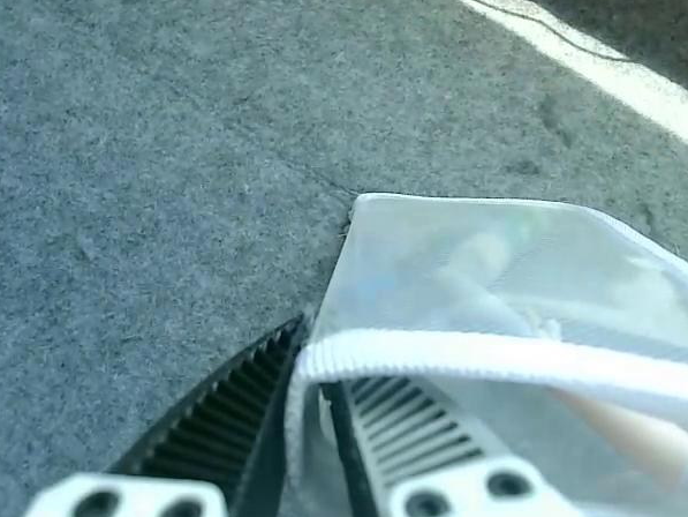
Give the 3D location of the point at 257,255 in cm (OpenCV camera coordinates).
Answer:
(-4.6, -0.2, 27.9)

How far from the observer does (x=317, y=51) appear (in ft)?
1.073

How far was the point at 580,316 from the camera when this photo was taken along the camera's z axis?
27.0 centimetres

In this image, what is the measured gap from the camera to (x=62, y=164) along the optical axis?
288mm

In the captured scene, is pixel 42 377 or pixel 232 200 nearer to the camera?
pixel 42 377

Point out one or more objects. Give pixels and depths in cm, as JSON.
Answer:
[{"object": "pouch", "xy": [512, 276], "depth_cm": 27.6}]

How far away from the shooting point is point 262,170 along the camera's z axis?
0.971ft

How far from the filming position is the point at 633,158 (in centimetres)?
31.9

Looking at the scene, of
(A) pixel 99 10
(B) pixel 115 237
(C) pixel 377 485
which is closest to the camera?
(C) pixel 377 485

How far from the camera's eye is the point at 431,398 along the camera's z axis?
9.3cm

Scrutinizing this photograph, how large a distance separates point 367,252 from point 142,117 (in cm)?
15.3

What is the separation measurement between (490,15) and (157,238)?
259 millimetres

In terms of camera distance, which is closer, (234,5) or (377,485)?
(377,485)

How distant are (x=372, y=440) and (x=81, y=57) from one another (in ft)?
1.039

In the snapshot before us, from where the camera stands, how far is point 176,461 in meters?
0.082

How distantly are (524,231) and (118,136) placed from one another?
0.237m

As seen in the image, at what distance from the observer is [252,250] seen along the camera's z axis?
27.9cm

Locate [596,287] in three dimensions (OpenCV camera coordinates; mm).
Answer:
(135, 16, 280)
